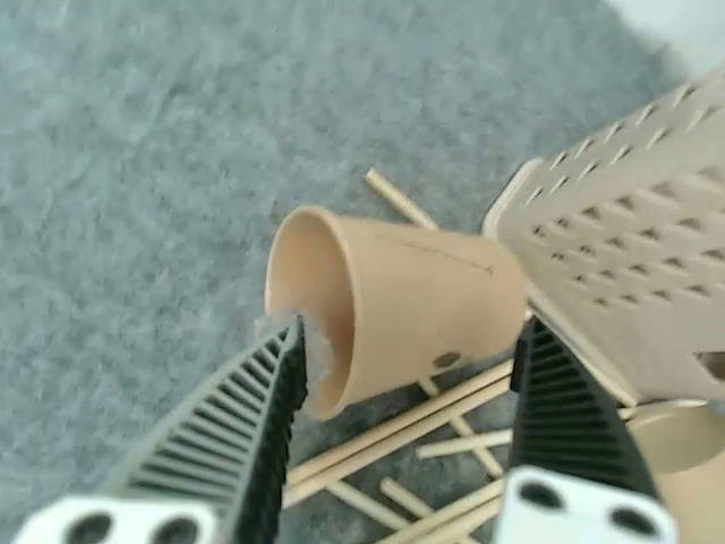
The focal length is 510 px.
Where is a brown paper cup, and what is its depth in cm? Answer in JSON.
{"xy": [409, 303], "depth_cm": 15.7}
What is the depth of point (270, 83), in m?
0.226
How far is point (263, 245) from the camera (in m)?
0.211
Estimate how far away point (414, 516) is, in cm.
21.5
